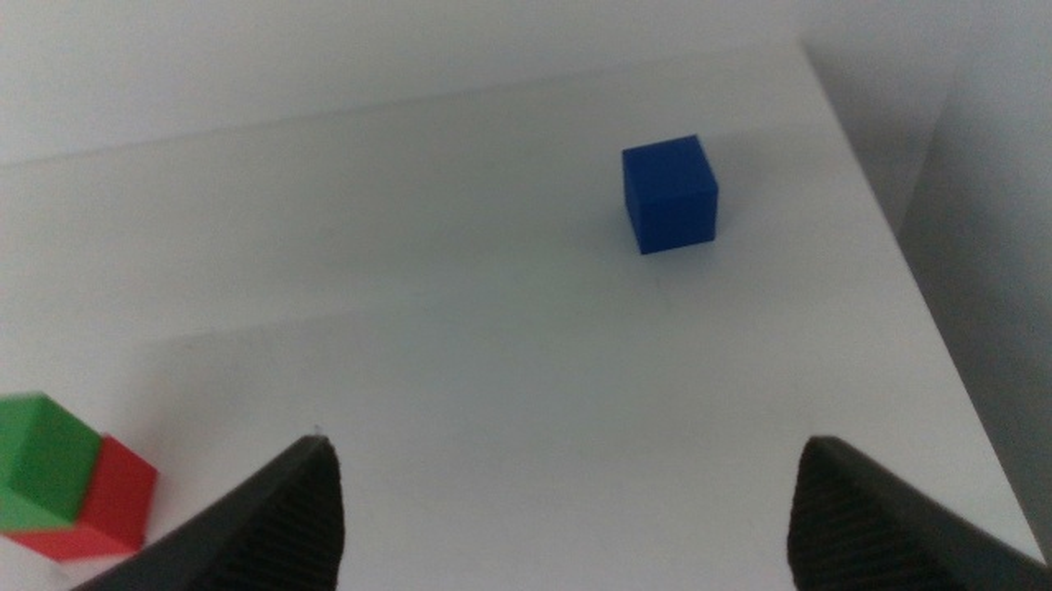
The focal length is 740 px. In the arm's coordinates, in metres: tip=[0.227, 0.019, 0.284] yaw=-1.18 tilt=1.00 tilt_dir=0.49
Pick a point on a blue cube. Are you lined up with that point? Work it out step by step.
Blue cube: pixel (669, 194)
Spot straight below the gripper: below the image
Offset right in the image ≈ 0.047 m
Offset up in the image ≈ 0.282 m
Image right, in the arm's axes = (cos(yaw), sin(yaw)) = (cos(-1.18), sin(-1.18)) = (0.381, -0.925)
Image up, in the arm's axes = (-sin(yaw), cos(yaw)) = (0.925, 0.381)
Move = offset right · image right + offset up · image up = 0.047 · (0.381, -0.925) + 0.282 · (0.925, 0.381) = (0.279, 0.064) m
Target = tip + move = (0.227, 0.019) + (0.279, 0.064) = (0.506, 0.083) m
Distance to move = √(0.279² + 0.064²) = 0.286 m
Lined up (within 0.02 m)? 0.286 ≥ 0.02, so no
